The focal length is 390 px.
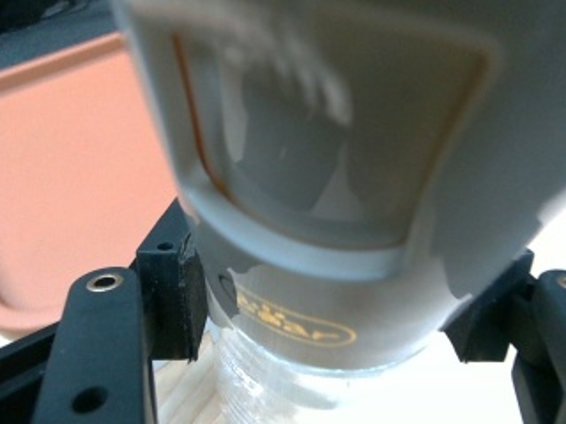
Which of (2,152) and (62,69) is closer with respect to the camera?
(2,152)

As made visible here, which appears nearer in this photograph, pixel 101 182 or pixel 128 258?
pixel 128 258

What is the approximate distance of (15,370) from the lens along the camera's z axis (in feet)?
0.22

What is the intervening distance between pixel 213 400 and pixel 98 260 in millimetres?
71

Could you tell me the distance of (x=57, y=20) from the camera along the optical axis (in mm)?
1863

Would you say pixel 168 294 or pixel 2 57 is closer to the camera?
pixel 168 294

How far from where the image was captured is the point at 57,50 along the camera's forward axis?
1677 mm

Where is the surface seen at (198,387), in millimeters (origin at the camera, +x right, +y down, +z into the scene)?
(-29, 61, 132)

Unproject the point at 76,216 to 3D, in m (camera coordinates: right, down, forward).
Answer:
(-0.090, 0.002, 0.167)

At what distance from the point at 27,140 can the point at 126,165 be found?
0.06 meters

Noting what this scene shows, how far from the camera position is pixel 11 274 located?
0.479 ft

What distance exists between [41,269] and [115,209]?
1.47 inches

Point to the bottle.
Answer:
[333,177]

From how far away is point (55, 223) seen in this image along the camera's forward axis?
16.3cm

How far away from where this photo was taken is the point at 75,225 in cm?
16.3

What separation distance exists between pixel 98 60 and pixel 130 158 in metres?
0.10

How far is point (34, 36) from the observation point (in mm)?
1759

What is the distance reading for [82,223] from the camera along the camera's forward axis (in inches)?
6.45
